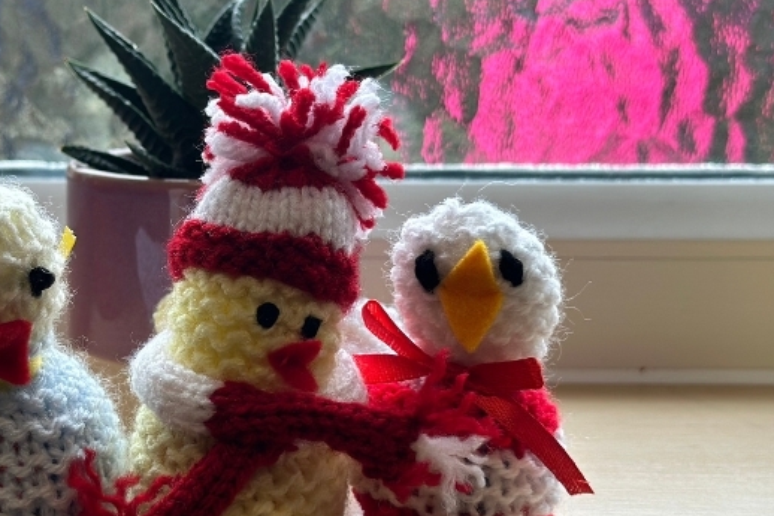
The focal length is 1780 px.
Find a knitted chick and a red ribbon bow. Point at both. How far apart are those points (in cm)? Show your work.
Knitted chick: at (256, 334), depth ~ 40.2 cm
Red ribbon bow: at (478, 383), depth ~ 42.4 cm
Difference across the image ~ 5.5 cm
Depth difference = 42.4 - 40.2 = 2.2 cm
Straight-line distance = sqrt(difference across the image**2 + depth difference**2) = sqrt(5.5**2 + 2.2**2) = 5.9 cm
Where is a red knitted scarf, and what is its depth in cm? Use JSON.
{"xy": [227, 473], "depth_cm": 40.0}
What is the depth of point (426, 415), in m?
0.405
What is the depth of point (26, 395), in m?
0.406
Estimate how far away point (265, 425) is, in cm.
39.9
